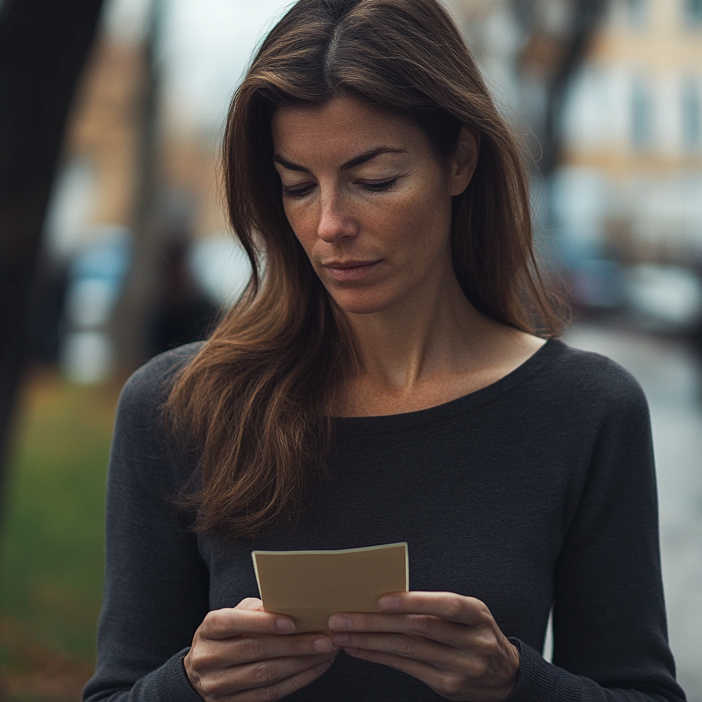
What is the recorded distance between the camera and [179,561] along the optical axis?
2086 millimetres

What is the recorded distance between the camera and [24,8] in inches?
139

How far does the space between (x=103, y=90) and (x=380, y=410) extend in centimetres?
2003

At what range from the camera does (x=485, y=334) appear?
2.35 m

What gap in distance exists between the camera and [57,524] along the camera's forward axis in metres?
6.55

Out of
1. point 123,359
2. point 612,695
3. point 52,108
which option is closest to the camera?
point 612,695

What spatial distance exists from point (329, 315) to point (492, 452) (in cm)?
49

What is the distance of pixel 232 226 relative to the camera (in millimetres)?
2258

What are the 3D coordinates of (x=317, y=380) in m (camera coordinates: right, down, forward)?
(-0.07, 0.06, 2.21)

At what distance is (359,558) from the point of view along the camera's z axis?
1581mm

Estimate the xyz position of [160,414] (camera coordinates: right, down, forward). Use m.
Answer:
(-0.39, 0.13, 2.12)

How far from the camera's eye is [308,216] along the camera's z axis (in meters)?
2.01

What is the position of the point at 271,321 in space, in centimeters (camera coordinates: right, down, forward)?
(-18, -7, 229)

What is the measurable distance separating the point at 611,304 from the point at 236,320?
20943mm

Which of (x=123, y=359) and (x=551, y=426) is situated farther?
(x=123, y=359)

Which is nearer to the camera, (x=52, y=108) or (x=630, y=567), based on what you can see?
(x=630, y=567)

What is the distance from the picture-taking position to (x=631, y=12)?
38.8m

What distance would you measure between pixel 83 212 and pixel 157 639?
3452cm

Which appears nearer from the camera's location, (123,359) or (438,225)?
(438,225)

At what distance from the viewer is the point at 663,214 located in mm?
36688

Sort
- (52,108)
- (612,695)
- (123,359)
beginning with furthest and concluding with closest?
(123,359) → (52,108) → (612,695)

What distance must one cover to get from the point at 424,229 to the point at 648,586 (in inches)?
34.2

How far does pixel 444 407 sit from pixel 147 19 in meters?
9.45
